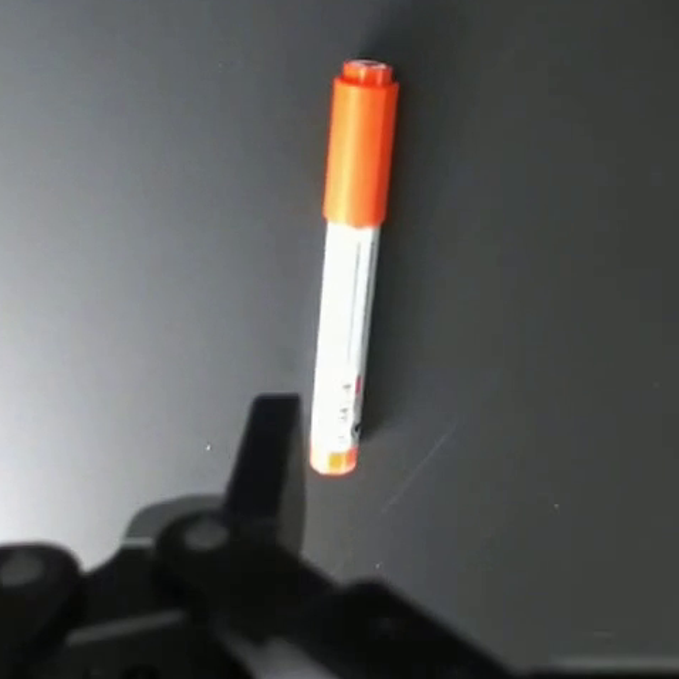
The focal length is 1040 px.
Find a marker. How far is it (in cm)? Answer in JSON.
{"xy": [361, 142], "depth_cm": 31.4}
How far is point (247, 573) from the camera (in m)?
0.11
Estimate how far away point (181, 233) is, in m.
0.34
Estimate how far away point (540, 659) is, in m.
0.42
